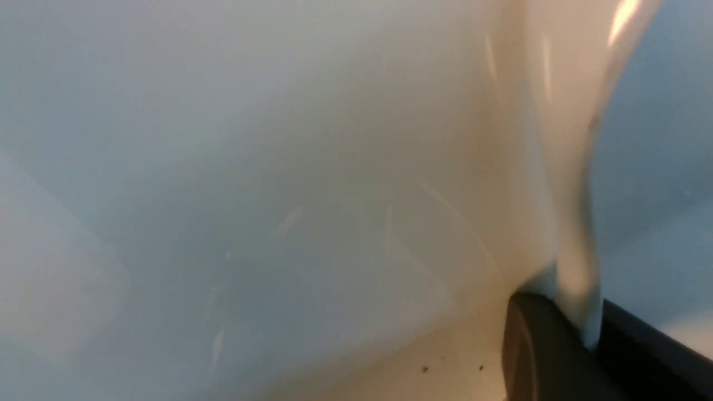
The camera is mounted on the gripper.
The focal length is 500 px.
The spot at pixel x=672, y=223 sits 0.105 m from the camera.
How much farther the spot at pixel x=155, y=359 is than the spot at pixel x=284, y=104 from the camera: 0.026 m.
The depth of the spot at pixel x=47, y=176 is 0.096 m.
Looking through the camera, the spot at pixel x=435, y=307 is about 0.114 m away.
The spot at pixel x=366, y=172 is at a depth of 0.098 m.
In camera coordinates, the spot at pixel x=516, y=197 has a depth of 0.102 m.
